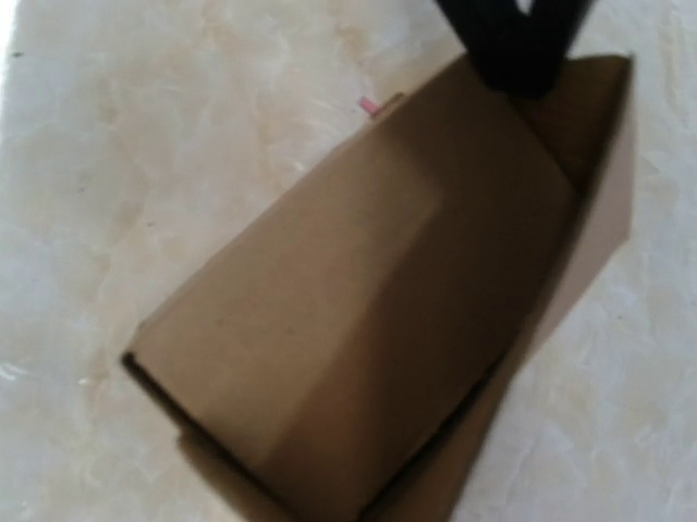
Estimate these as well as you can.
Input: Which of the two, the surface at (270,456) or the surface at (545,214), is further from the camera?
Output: The surface at (545,214)
Input: What's the distance to the surface at (540,140) from the camera position, in inches?
Output: 5.3 in
Input: In this picture, how far from the camera is the surface at (314,362), in inches?
Output: 4.4 in
Input: Tell me: the surface at (565,433) or the surface at (331,310), which is nearer the camera?
Output: The surface at (331,310)
Input: Work out how far the surface at (406,144) is from the camera's viewpoint. [inches]
Output: 4.8 in
Input: Tell me how far it is between the surface at (270,456) and the surface at (540,140). [inches]
Output: 3.9 in
